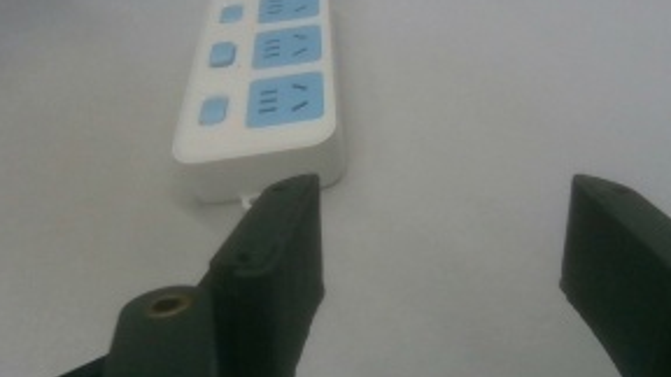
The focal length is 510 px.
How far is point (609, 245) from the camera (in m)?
0.084
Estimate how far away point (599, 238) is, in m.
0.086
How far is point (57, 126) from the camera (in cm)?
27.4
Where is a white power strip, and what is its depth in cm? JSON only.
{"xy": [257, 136], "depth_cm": 21.4}
